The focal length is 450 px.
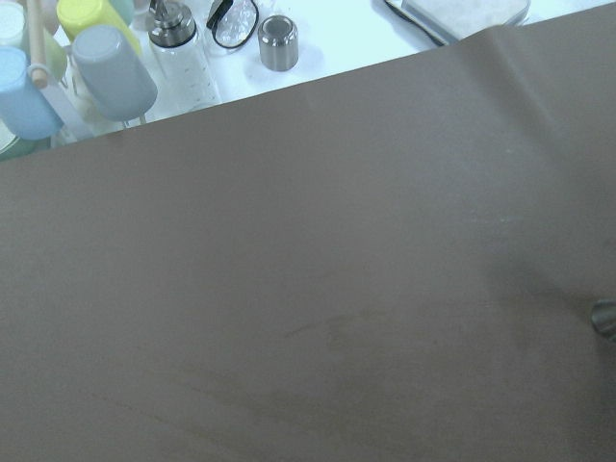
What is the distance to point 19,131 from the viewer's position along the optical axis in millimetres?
514

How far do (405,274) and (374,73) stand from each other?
247mm

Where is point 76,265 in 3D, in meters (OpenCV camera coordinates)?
(-0.225, 0.031, 0.434)

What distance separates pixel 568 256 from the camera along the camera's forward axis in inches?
16.87

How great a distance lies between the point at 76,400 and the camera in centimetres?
38.3

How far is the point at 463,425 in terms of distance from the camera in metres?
0.370

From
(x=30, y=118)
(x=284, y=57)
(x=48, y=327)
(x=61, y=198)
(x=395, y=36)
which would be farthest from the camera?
(x=395, y=36)

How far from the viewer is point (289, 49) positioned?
0.635 metres

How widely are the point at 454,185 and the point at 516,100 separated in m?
0.137

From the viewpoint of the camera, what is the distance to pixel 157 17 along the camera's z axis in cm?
46.5

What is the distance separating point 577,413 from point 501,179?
22.7 centimetres

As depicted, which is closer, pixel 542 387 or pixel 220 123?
pixel 542 387

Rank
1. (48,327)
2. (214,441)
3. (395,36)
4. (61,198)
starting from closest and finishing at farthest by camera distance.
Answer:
(214,441)
(48,327)
(61,198)
(395,36)

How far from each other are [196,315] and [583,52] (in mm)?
534

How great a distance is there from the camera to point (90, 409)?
380 mm

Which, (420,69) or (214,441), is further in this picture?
(420,69)

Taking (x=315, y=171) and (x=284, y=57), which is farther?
(x=284, y=57)

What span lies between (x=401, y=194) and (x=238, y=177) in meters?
0.171

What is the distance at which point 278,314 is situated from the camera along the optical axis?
1.347ft

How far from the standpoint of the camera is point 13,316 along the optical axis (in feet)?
1.359

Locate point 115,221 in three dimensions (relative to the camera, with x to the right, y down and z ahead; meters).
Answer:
(-0.194, -0.012, 0.452)

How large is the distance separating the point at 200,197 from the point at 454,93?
30.7 centimetres

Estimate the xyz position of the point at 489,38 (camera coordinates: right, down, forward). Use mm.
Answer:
(215, -232, 532)
